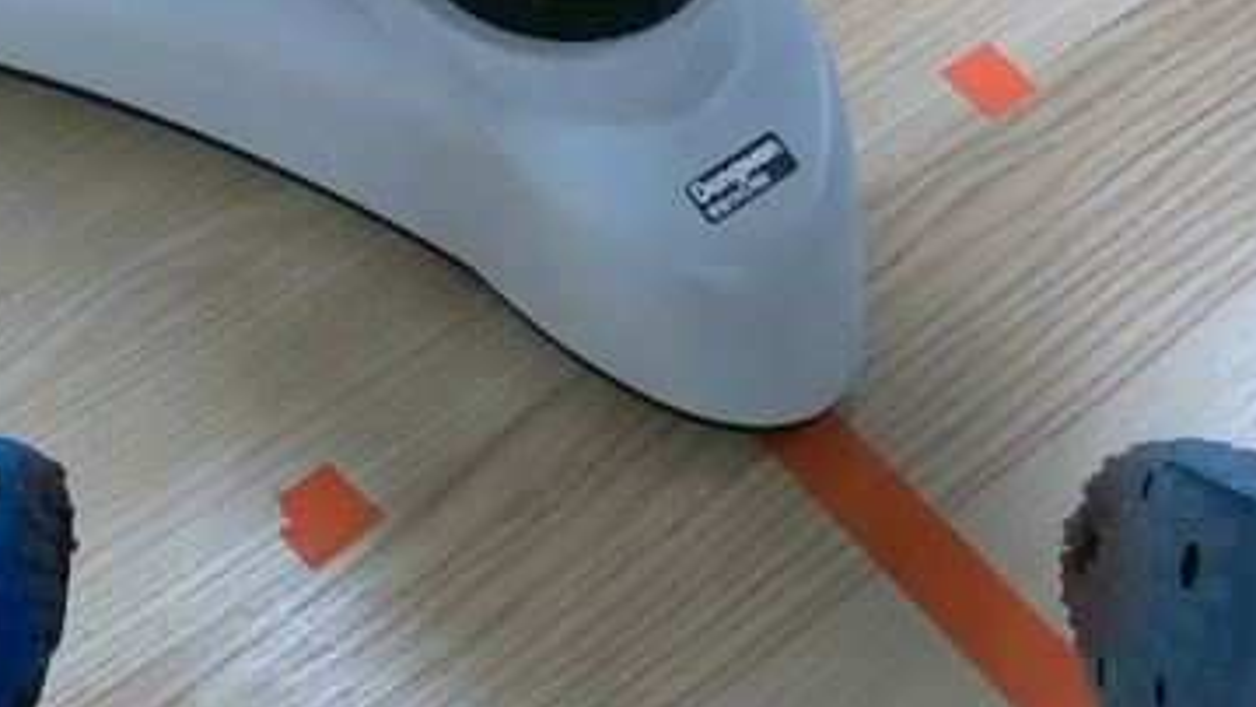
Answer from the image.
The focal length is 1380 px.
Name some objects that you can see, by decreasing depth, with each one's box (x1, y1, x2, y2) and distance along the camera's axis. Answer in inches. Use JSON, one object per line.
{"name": "orange tape square", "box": [945, 42, 1039, 119], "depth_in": 14.2}
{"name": "orange tape square", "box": [280, 462, 381, 570], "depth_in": 11.8}

